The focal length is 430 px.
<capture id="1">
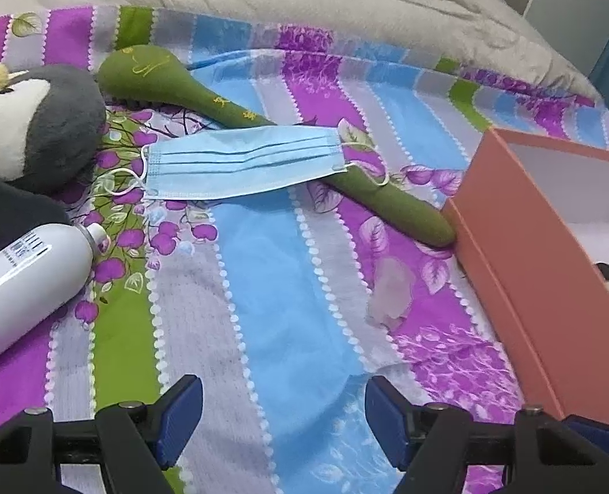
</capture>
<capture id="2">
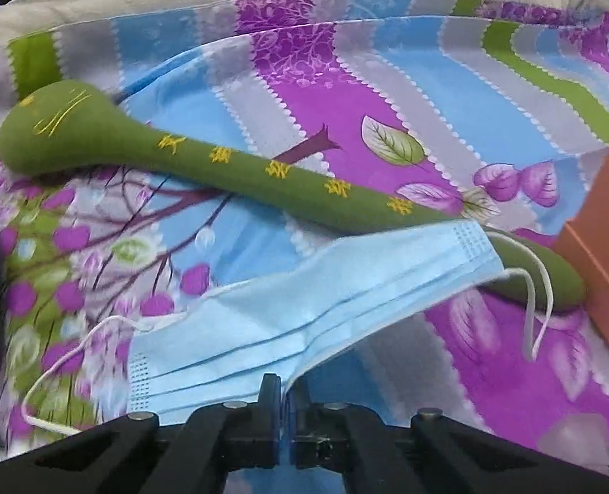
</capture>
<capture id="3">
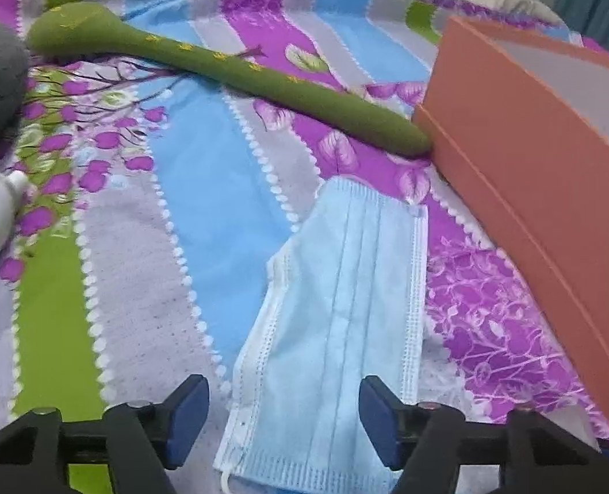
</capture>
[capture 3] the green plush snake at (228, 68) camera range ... 14 inches.
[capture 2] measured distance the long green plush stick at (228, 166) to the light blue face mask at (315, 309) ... 6 inches.
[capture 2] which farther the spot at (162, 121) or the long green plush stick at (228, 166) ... The spot at (162, 121).
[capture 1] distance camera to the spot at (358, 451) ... 10 inches.
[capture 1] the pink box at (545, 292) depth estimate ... 11 inches.
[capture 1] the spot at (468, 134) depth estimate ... 22 inches.
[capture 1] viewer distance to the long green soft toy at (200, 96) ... 18 inches.
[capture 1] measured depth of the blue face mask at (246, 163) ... 15 inches.
